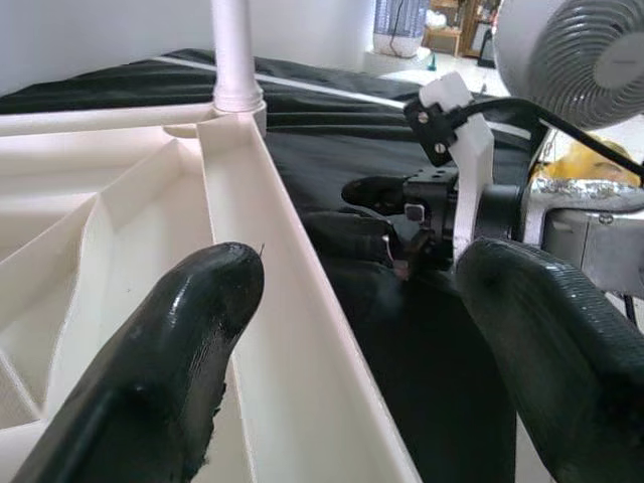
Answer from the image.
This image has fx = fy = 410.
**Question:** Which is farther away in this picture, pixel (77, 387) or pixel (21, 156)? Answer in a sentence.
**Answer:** Checking pixel (77, 387) against pixel (21, 156), the farther from the camera turns out to be pixel (21, 156).

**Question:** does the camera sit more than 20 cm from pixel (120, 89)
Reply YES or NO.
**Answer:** YES

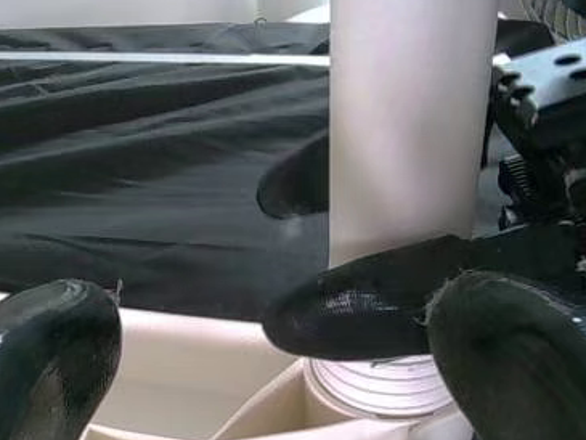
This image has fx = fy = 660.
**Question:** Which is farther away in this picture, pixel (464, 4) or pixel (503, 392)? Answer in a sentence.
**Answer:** Checking pixel (464, 4) against pixel (503, 392), the farther from the camera turns out to be pixel (464, 4).

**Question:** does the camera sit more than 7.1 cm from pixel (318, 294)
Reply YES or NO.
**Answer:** YES

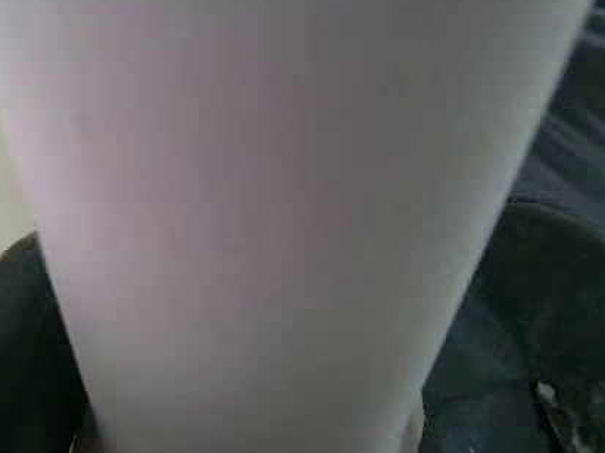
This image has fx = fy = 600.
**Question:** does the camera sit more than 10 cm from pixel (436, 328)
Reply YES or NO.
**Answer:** NO

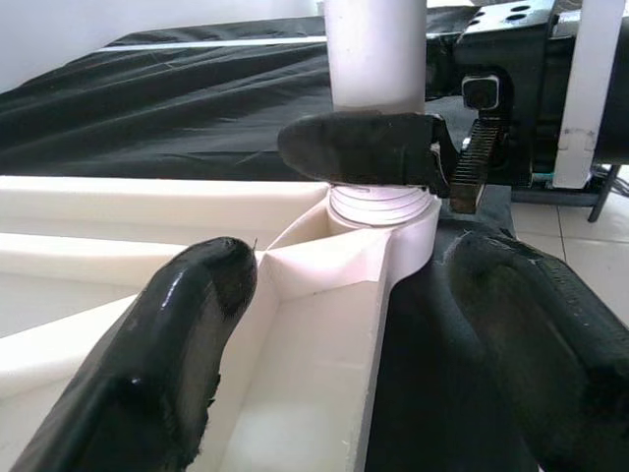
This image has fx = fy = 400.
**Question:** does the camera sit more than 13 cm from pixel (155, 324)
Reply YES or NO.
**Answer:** NO

